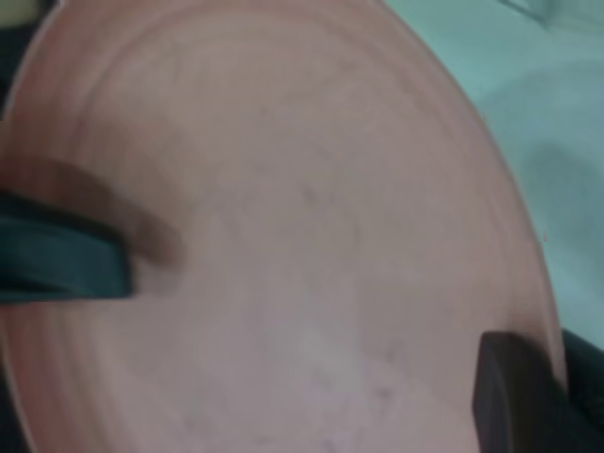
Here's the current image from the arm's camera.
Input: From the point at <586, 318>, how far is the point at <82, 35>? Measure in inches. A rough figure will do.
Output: Approximately 9 in.
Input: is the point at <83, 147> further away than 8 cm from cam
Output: Yes.
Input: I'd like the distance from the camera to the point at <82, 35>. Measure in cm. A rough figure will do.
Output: Approximately 17 cm.
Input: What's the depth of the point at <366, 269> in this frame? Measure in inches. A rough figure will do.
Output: Approximately 6 in.
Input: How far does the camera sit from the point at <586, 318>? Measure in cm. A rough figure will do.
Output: Approximately 26 cm.
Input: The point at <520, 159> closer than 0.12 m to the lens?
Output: No.
